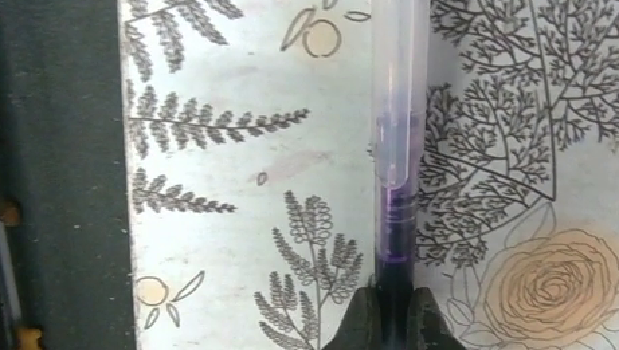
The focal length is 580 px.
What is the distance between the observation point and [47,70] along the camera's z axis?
0.124m

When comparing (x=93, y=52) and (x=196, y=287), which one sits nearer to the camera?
(x=93, y=52)

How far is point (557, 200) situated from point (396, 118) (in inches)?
1.87

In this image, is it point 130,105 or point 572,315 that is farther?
point 572,315

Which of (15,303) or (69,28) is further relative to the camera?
(15,303)

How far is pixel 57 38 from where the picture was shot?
121 millimetres

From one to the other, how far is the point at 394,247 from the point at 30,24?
8.5 cm

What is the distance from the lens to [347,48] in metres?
0.121

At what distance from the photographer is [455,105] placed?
126 millimetres

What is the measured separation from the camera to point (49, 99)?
127mm

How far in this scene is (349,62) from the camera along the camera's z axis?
12.2cm

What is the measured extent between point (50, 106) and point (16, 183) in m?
0.020

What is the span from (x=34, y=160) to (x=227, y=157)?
0.040 metres

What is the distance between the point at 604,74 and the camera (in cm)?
12.3

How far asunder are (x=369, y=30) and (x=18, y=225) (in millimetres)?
89

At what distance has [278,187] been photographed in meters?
0.134

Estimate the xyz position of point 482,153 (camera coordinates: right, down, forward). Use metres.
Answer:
(0.040, -0.005, 0.131)

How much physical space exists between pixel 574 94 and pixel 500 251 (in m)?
0.043

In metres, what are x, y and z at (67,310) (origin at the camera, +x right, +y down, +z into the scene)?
(-0.058, 0.034, 0.150)

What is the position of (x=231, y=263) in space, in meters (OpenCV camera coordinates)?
(-0.018, 0.021, 0.142)

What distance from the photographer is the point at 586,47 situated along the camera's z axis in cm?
12.0
